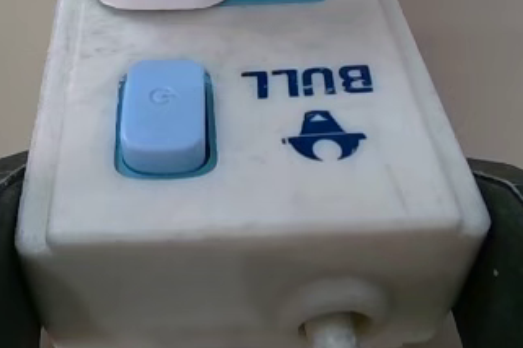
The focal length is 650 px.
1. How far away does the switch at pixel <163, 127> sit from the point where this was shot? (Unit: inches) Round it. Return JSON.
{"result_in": 3}
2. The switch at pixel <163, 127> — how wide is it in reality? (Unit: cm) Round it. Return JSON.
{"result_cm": 1}
